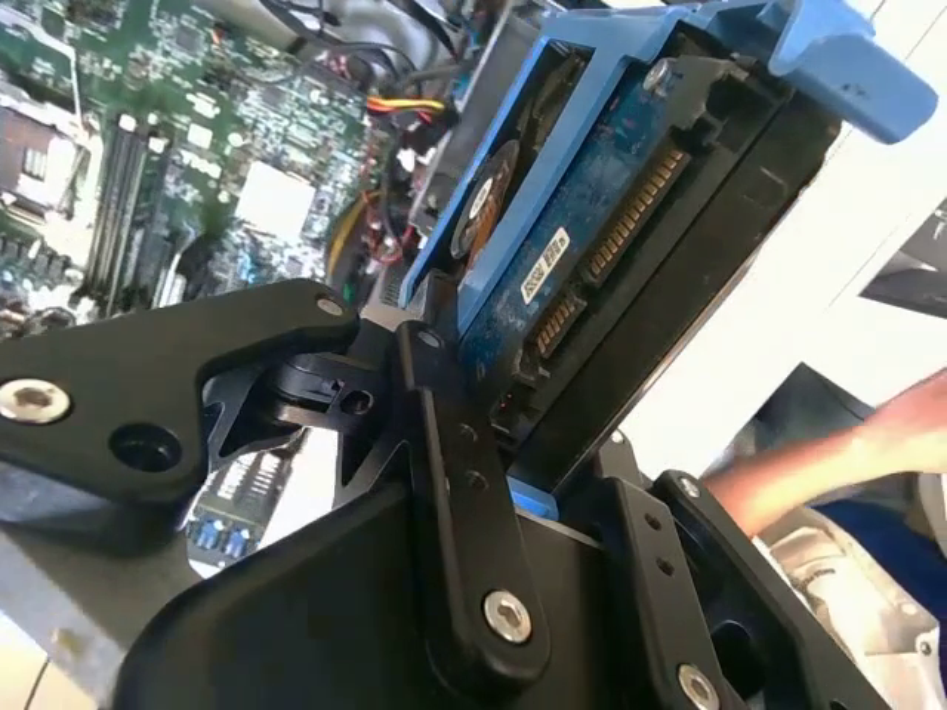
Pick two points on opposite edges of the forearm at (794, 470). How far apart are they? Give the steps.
Physical size ≈ 7.8 cm
Edge pixels: (785, 449), (808, 500)
Size in pixels = √((808 − 785)² + (500 − 449)²) = 56 px
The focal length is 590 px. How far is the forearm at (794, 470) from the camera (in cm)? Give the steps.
Depth = focal length × physical size / size in pixels = 590 × 7.8 / 56 = 82.2 cm
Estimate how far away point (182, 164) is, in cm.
42.0
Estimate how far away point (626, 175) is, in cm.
9.8
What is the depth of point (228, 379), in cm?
9.3
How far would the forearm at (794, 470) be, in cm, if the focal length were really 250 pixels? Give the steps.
Depth = focal length × physical size / size in pixels = 250 × 7.8 / 56 = 34.8 cm
